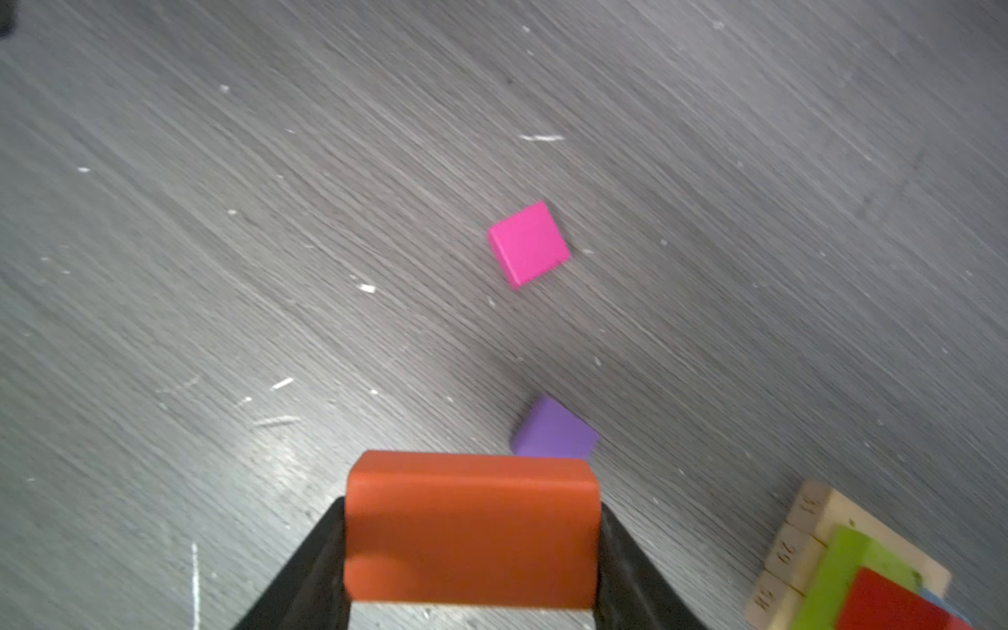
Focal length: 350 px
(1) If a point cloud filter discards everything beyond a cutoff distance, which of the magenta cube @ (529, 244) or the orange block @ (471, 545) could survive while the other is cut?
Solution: The orange block
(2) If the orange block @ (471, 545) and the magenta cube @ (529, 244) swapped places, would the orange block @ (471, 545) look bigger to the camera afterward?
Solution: No
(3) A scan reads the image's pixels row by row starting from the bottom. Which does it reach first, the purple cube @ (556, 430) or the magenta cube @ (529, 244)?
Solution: The purple cube
